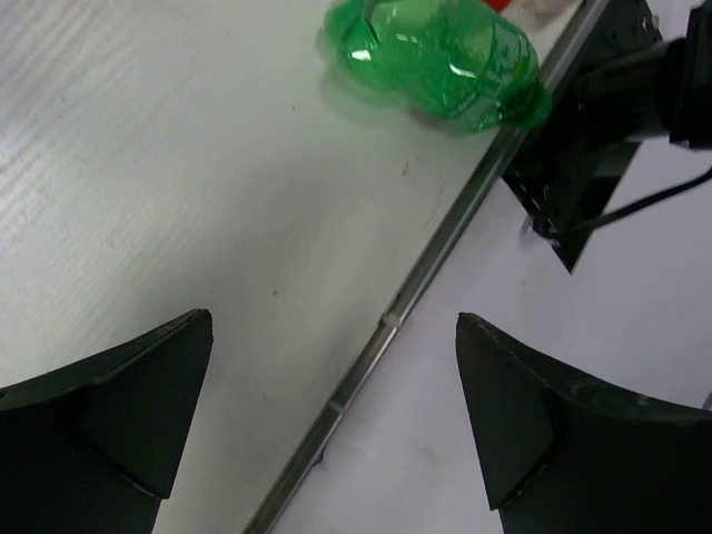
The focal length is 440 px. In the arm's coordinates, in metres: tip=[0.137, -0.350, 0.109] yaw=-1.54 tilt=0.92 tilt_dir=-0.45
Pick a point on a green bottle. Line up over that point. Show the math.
Green bottle: pixel (461, 61)
Spot straight below the gripper: (247, 287)
Offset right in the image ≈ 0.090 m
Offset up in the image ≈ 0.111 m
Image right, in the arm's axes = (cos(yaw), sin(yaw)) = (cos(-1.54), sin(-1.54)) = (0.031, -1.000)
Image up, in the arm's axes = (-sin(yaw), cos(yaw)) = (1.000, 0.031)
Move = offset right × image right + offset up × image up = 0.090 × (0.031, -1.000) + 0.111 × (1.000, 0.031) = (0.114, -0.087) m
Target = tip + move = (0.137, -0.350) + (0.114, -0.087) = (0.251, -0.437) m
Length of the move = √(0.114² + (-0.087)²) = 0.143 m
Lined up to begin with (within 0.02 m)? 0.143 ≥ 0.02, so no
